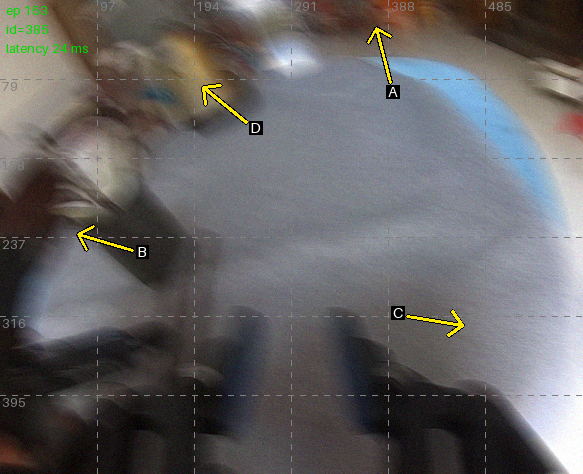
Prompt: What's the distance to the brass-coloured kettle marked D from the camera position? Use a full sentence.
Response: The z-distance from the camera to the brass-coloured kettle marked D is 47.0 centimetres.

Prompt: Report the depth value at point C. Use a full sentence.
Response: In this image, the depth of point C is roughly 14.2 centimetres.

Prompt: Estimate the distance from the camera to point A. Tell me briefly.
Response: The depth at point A is 300.8 centimetres.

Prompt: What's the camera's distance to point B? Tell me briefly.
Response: Point B appears at a camera distance of 49.2 centimetres.

